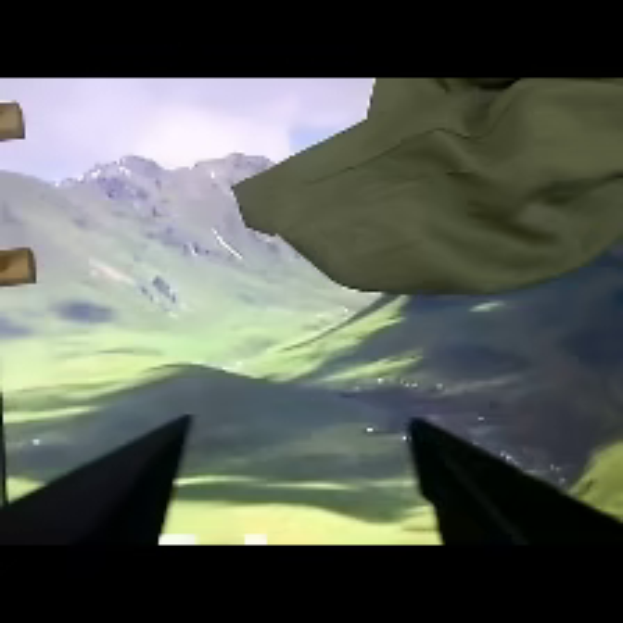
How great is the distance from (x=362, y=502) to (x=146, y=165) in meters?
0.262

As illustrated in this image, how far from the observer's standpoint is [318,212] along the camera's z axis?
449 millimetres

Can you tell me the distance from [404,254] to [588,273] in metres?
0.130

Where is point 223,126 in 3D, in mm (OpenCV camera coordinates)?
(-46, -136, 463)

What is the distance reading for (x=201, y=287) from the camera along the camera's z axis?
1.424 feet

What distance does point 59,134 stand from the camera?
447 millimetres

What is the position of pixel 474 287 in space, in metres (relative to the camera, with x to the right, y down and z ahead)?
(0.123, -0.023, 0.449)

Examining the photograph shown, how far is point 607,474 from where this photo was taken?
431 mm

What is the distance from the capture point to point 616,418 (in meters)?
0.439

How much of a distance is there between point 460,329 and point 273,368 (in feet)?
0.415

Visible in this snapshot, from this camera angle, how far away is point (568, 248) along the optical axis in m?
0.462

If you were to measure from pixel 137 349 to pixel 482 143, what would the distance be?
271 millimetres

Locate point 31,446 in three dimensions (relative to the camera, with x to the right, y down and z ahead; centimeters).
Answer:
(-15.5, 7.4, 40.0)

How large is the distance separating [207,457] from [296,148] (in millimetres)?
216

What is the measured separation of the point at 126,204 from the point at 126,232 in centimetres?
2.0

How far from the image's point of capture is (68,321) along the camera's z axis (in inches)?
16.54

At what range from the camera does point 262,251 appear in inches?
17.45

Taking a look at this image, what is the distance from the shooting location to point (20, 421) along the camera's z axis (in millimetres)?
402
